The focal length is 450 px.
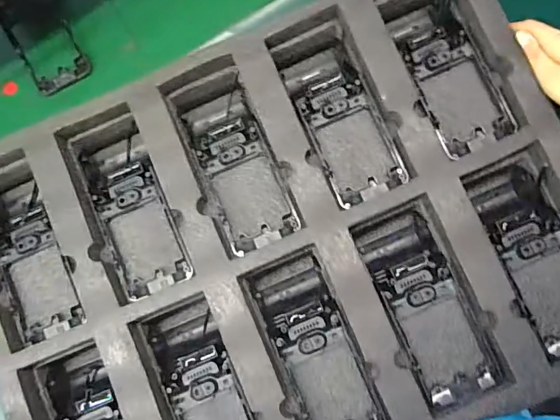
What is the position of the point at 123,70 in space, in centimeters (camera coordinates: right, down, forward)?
(-19.5, -17.2, 58.0)

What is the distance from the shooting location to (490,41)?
0.45 metres

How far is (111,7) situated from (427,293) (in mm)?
496

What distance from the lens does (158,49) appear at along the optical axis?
581mm

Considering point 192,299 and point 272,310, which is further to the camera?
point 272,310

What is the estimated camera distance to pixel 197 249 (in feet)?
1.42

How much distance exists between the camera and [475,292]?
1.364 feet

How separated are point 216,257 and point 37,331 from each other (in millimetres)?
200

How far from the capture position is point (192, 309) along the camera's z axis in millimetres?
494

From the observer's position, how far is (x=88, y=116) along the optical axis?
1.548 feet

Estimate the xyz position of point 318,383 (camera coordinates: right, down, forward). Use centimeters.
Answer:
(3.7, 17.2, 43.4)

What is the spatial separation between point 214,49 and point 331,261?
240mm

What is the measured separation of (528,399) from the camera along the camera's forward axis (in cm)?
38.7

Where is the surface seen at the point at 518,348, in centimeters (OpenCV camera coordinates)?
(21.4, 12.5, 40.0)

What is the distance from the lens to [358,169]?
0.46 meters

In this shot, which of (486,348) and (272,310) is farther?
(272,310)

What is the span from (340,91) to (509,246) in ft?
0.75

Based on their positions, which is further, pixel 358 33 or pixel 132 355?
pixel 358 33

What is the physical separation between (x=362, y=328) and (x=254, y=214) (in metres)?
0.15

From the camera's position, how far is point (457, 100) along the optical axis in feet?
1.53

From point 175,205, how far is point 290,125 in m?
0.14
